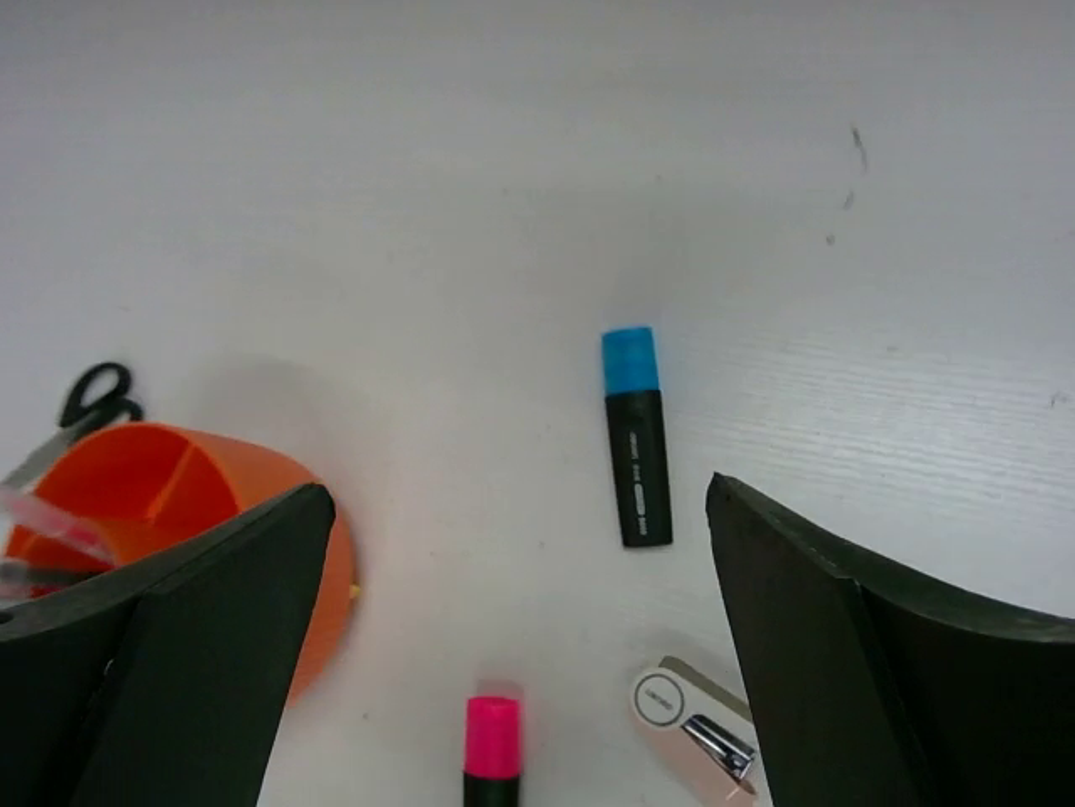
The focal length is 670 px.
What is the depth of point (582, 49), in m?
0.378
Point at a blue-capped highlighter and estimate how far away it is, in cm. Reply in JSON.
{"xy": [632, 407], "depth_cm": 31.3}
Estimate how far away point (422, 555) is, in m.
0.349
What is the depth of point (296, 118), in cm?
43.3
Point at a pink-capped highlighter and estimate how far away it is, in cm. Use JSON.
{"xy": [494, 718], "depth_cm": 30.6}
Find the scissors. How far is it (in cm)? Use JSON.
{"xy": [84, 416], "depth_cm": 43.4}
